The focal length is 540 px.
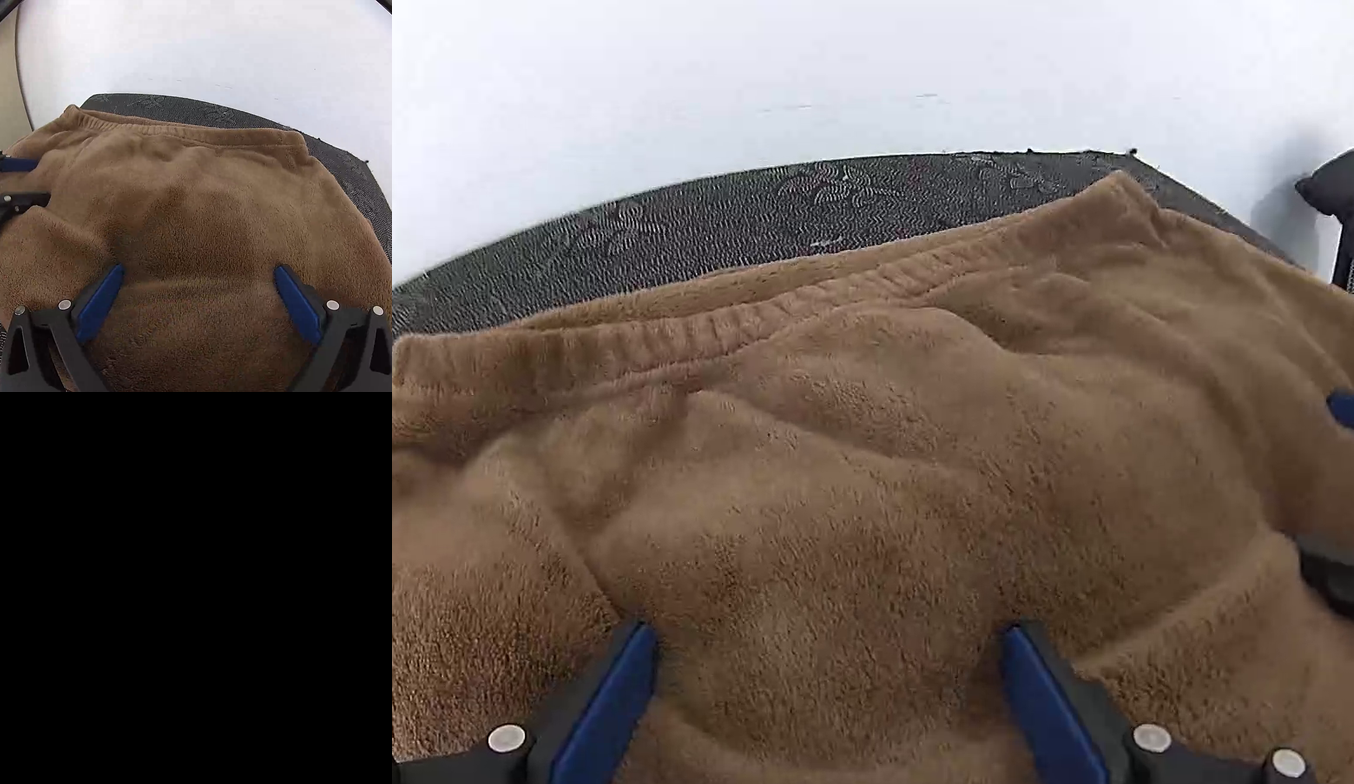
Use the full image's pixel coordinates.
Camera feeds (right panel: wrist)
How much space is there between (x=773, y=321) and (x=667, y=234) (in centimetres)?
16.7

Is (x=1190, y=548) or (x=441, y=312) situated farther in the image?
(x=441, y=312)

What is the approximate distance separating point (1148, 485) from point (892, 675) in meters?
0.084

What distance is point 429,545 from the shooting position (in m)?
0.101

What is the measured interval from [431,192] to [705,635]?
383 millimetres

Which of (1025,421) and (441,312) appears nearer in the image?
(1025,421)

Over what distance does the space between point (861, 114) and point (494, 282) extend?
281 millimetres

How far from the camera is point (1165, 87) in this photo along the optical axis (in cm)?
44.2

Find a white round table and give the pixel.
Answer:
(754, 25)

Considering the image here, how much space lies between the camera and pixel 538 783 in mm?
49

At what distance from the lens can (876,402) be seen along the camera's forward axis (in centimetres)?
14.5

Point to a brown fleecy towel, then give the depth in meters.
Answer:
(839,461), 0.131 meters

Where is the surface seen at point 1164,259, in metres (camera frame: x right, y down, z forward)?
(0.153, -0.075, 0.245)

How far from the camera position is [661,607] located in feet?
0.342

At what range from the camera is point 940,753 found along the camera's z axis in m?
0.085

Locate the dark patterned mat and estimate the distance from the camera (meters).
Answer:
[754,200], 0.332 meters

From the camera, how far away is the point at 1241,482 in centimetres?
13.7

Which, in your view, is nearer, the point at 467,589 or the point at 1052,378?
the point at 467,589

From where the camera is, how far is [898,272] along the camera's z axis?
0.658 ft

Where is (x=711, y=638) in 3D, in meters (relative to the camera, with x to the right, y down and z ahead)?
(-0.034, 0.052, 0.101)
